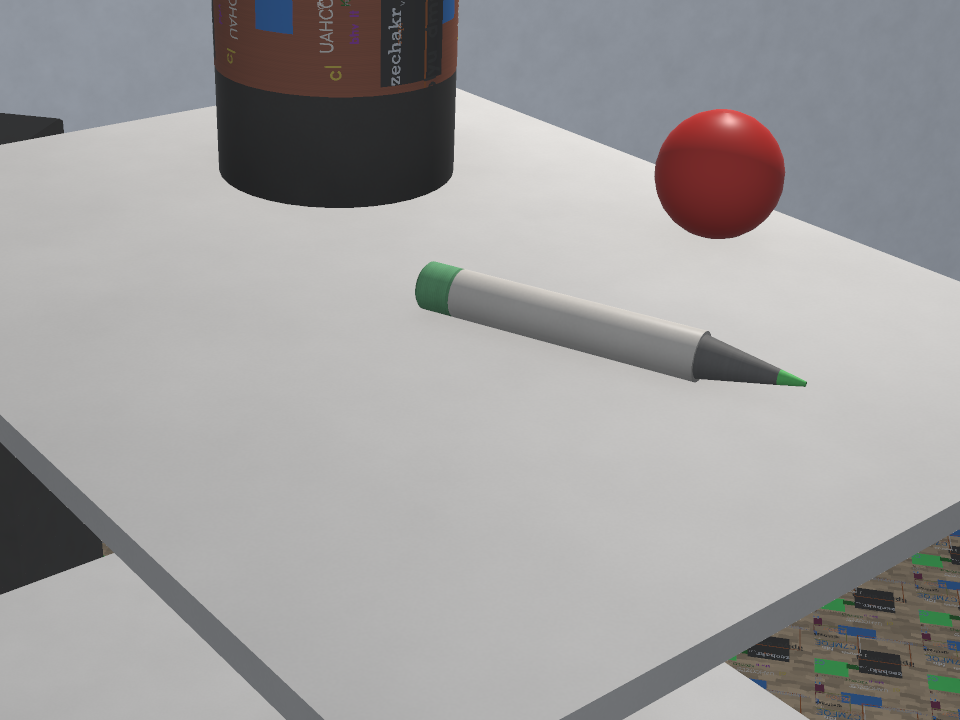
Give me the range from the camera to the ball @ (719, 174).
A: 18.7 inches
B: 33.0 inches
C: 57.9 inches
A
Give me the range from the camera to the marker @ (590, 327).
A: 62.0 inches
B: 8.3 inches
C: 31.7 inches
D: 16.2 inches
D
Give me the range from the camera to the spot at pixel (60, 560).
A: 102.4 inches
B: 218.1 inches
A
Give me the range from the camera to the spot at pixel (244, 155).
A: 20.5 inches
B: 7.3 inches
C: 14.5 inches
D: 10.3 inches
A
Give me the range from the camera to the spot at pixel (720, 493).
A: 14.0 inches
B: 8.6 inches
A
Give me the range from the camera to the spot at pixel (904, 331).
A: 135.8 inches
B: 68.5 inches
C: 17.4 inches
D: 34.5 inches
C
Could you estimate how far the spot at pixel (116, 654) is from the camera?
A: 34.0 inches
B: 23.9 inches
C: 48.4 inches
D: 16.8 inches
B
